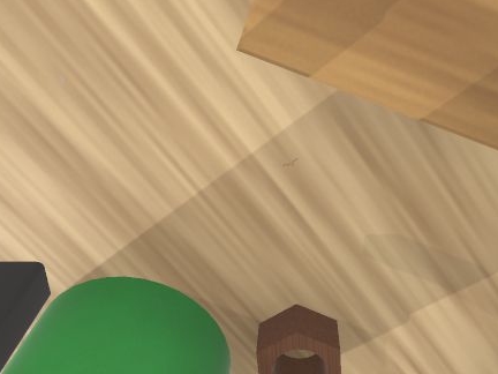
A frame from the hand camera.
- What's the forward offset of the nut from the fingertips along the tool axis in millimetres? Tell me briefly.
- Around 45 millimeters to go.
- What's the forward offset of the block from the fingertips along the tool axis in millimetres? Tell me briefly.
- Around 11 millimeters to go.
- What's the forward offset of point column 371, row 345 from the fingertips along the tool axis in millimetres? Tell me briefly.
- Around 58 millimeters to go.
